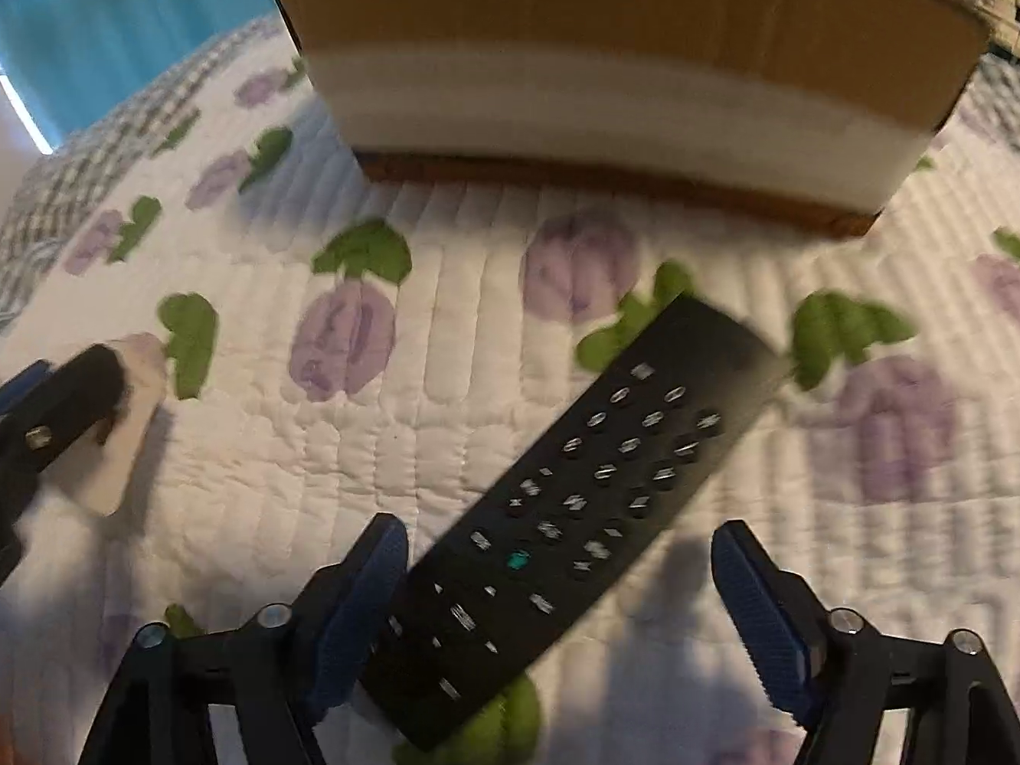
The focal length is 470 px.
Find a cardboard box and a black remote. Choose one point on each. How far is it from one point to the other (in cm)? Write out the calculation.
Cardboard box: pixel (623, 27), depth ≈ 9.5 cm
Black remote: pixel (573, 521), depth ≈ 11.5 cm
Difference across the image ≈ 12.8 cm
Depth difference = 11.5 - 9.5 = 2.0 cm
Straight-line distance = √(difference across the image² + depth difference²) = √(12.8² + 2.0²) = 13.0 cm
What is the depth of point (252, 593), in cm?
12.1
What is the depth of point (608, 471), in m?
0.118
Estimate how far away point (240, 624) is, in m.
0.117
